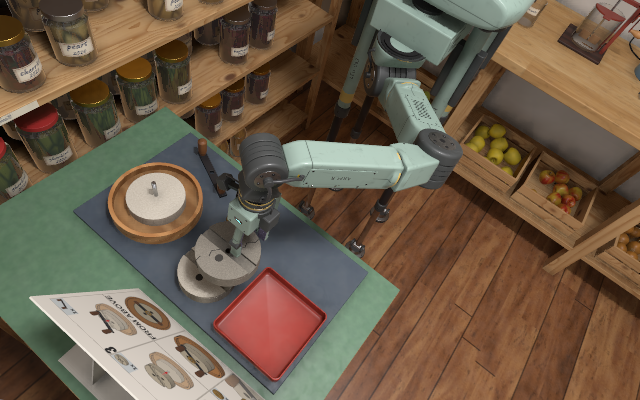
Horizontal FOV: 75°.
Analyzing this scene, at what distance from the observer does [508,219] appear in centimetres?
226.4

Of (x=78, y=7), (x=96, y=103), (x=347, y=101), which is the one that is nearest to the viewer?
(x=78, y=7)

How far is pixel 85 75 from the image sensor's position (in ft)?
3.07

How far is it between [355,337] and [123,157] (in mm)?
742

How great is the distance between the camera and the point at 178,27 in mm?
1085

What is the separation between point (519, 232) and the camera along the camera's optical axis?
223.0 centimetres

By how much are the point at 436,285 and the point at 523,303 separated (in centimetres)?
43.7

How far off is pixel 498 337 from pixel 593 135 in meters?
1.14

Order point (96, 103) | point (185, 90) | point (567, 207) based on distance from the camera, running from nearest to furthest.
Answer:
1. point (96, 103)
2. point (185, 90)
3. point (567, 207)

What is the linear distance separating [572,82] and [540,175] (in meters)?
0.66

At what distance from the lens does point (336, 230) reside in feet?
6.58

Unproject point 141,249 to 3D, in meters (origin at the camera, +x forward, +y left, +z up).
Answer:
(0.961, 0.407, -0.113)

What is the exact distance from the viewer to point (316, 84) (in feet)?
6.70

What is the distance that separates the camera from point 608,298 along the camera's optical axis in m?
2.11

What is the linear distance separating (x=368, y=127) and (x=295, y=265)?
156.1cm

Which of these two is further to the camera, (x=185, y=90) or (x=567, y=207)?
(x=567, y=207)

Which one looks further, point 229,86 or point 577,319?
point 577,319

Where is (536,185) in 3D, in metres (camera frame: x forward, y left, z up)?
(2.113, -1.086, 0.073)

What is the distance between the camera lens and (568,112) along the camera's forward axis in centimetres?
214.2

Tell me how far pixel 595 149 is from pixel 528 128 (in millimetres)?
338

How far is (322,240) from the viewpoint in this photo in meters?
1.07

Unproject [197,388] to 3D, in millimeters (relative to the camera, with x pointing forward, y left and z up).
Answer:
(712, 207, -319)

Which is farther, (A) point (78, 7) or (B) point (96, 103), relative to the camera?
(B) point (96, 103)
